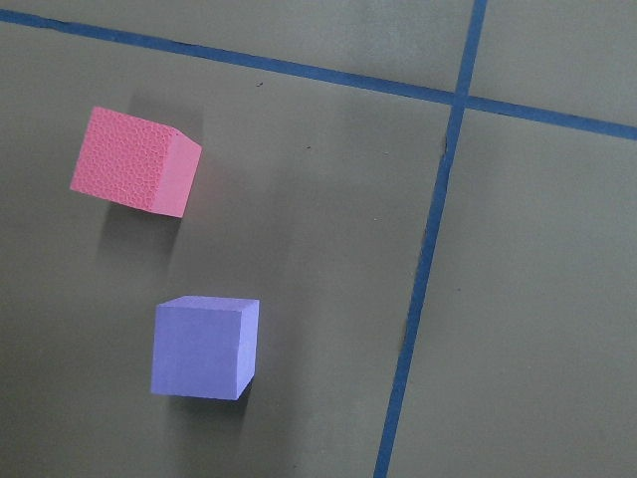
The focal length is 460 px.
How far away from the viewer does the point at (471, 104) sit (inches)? 14.2 in
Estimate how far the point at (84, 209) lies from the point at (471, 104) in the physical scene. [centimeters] 32.4 cm
